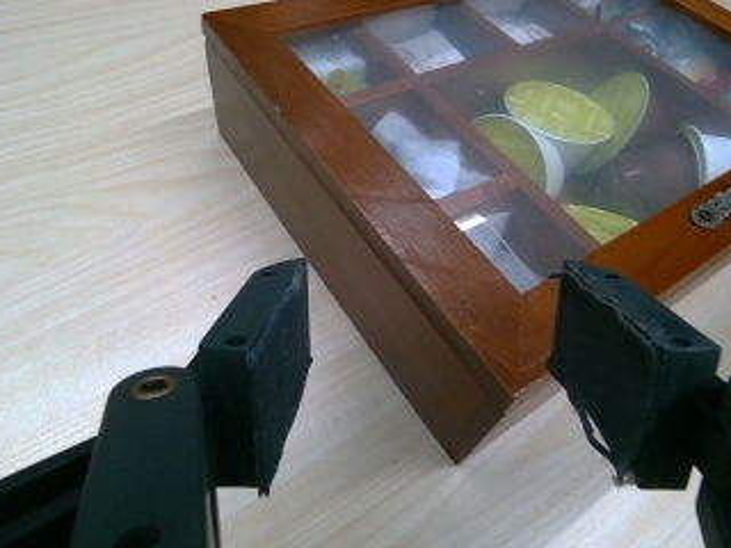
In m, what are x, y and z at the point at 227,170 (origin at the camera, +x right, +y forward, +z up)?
(-0.065, 0.240, 0.050)

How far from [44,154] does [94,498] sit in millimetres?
233

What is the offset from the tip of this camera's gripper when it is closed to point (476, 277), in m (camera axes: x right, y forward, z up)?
(0.016, 0.028, 0.007)

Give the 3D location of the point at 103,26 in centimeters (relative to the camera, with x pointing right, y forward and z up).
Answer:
(-15.5, 30.2, 14.7)

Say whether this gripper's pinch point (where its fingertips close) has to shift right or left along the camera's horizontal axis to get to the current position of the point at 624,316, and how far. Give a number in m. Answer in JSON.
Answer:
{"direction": "right", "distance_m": 0.026}

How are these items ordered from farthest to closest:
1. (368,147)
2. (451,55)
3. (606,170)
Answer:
(451,55), (606,170), (368,147)

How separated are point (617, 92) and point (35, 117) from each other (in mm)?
279

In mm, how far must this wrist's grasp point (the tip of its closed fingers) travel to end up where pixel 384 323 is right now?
57

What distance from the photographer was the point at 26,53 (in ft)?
0.914

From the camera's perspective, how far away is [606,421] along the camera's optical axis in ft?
0.267

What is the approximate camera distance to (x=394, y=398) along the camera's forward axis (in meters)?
0.180

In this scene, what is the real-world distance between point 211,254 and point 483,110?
0.128 metres

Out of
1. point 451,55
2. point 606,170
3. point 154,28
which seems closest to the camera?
point 606,170

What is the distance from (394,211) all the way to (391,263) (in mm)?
17

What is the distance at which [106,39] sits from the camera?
11.56 inches

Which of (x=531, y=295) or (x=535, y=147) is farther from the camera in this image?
(x=535, y=147)

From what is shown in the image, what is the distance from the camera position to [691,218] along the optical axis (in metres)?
0.160

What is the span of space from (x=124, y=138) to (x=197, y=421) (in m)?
0.225

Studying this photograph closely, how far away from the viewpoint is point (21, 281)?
195 millimetres

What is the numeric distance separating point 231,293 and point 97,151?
10.6cm

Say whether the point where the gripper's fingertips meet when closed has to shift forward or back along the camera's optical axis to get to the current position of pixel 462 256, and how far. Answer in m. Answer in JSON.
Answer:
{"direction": "forward", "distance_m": 0.032}

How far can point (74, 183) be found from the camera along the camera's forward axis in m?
0.226

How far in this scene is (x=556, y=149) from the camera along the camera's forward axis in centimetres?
19.5

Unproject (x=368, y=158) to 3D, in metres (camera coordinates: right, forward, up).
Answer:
(0.001, 0.166, 0.038)

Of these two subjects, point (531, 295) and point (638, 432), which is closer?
point (638, 432)

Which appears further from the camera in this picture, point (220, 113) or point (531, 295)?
point (220, 113)

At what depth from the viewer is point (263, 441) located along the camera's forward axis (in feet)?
0.247
